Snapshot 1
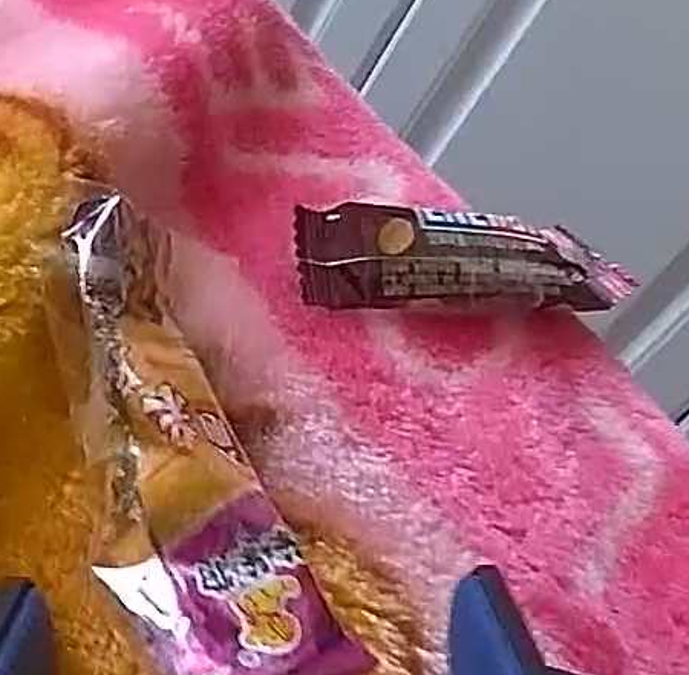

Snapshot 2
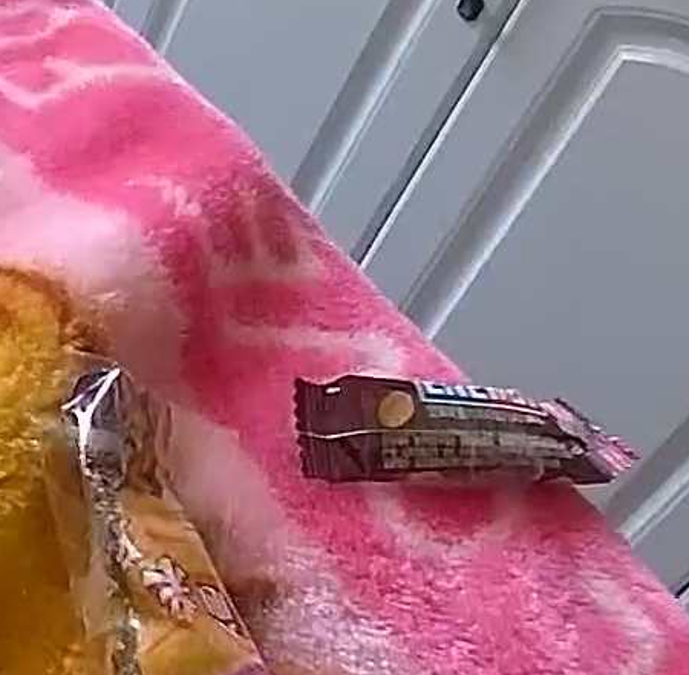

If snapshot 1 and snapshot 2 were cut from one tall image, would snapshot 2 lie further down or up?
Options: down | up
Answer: up
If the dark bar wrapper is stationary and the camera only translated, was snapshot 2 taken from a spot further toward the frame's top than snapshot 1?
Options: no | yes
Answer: yes
